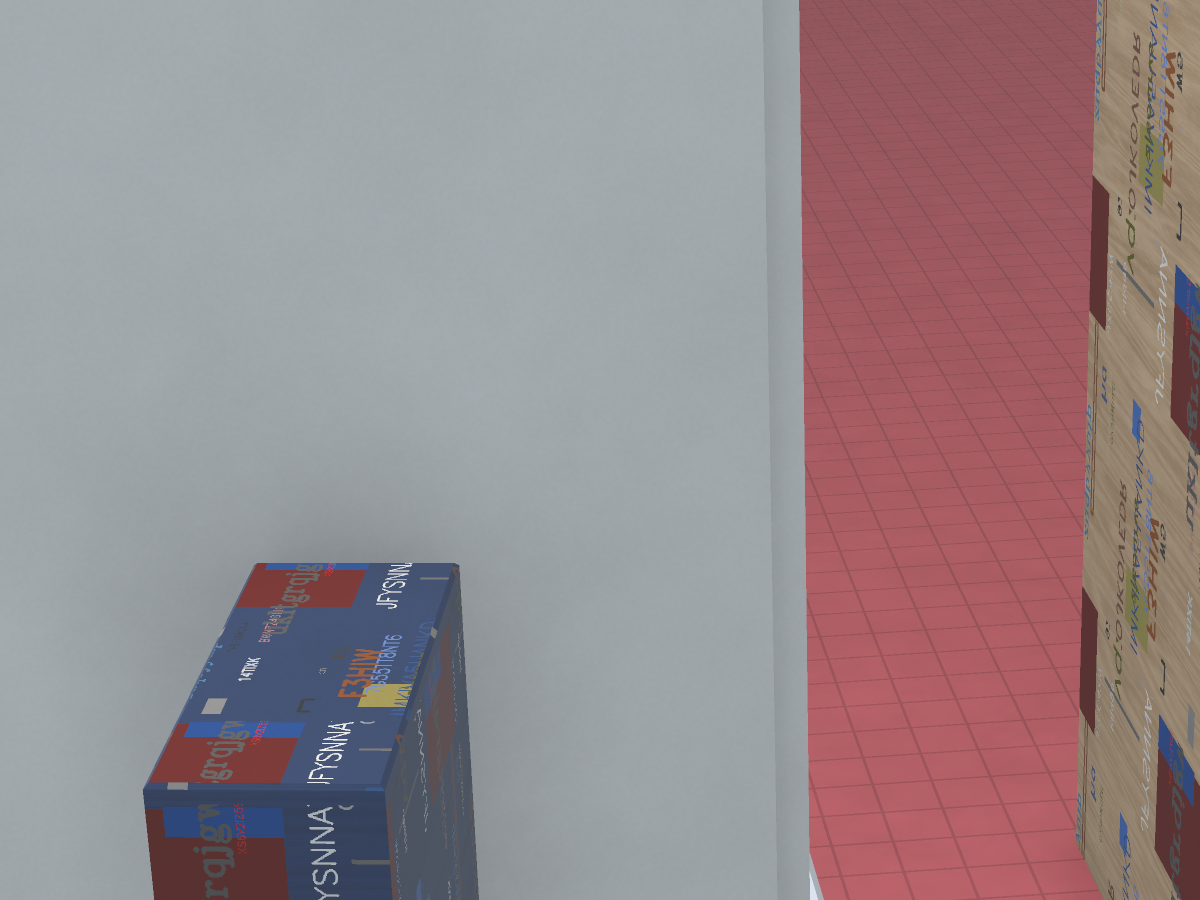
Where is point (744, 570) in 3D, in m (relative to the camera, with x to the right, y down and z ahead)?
(0.027, 0.023, 0.542)

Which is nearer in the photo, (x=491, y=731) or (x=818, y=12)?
(x=491, y=731)

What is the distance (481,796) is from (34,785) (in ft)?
0.274

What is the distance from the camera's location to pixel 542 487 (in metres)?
0.529

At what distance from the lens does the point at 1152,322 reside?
178.2cm

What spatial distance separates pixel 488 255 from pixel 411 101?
31 millimetres

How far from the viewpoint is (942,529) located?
2652mm

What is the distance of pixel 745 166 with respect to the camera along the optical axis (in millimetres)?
514

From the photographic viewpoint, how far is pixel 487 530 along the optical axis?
0.530m

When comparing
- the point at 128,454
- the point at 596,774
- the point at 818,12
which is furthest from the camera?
the point at 818,12

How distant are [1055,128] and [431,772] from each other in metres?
3.586

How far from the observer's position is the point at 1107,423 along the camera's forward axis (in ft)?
6.289

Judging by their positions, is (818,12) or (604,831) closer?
(604,831)

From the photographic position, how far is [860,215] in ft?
11.845

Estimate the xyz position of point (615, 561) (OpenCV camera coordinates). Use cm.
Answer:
(0.3, 2.1, 53.7)

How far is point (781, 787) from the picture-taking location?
56.4 cm

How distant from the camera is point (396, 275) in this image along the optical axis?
0.510m

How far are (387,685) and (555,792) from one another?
94 millimetres

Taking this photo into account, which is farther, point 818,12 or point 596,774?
point 818,12

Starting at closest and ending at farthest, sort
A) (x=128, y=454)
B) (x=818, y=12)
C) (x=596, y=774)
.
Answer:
(x=128, y=454) < (x=596, y=774) < (x=818, y=12)

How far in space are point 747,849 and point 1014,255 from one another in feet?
9.583

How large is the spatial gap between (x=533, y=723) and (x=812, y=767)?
5.557 ft

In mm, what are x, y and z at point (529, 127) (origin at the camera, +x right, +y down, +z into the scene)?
(-12, -56, 505)
